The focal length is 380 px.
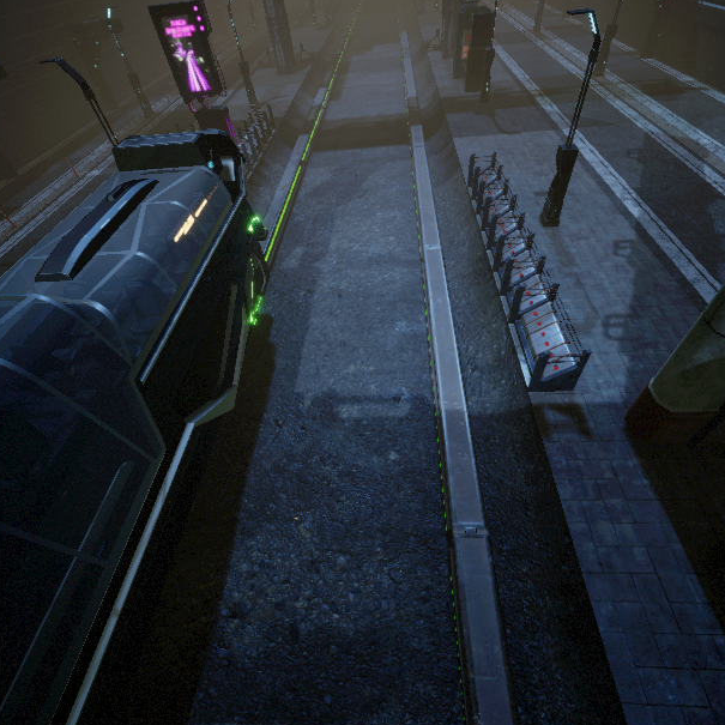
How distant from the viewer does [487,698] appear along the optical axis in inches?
225

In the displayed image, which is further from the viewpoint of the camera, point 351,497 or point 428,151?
point 428,151

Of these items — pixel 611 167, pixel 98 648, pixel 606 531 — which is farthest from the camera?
pixel 611 167

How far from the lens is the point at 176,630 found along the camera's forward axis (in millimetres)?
7374

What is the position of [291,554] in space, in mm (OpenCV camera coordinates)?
(-1484, 4051, 8079)

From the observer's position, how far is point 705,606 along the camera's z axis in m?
5.86

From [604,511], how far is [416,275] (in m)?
9.67

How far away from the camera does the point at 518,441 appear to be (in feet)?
28.5

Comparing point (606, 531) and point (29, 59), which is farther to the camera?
point (29, 59)

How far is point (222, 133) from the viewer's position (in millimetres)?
9229

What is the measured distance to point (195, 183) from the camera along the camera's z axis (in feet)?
30.1

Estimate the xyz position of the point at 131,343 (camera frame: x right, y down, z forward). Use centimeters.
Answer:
(-441, -37, 743)

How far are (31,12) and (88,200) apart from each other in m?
15.9

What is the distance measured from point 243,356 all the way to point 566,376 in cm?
833

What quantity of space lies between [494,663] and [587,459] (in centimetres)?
411

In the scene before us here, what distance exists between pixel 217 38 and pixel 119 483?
61684mm

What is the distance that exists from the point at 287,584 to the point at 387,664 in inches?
93.6

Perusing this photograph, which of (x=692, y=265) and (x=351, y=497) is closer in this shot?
(x=351, y=497)

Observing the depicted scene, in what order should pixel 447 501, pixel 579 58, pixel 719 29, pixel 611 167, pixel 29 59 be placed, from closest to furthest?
pixel 447 501 → pixel 611 167 → pixel 719 29 → pixel 29 59 → pixel 579 58

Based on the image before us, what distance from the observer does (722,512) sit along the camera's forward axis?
6.74m

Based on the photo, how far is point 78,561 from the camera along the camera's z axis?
16.1ft

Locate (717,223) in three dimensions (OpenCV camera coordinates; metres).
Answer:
(11.85, -4.64, 12.61)

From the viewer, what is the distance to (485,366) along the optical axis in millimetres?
10545
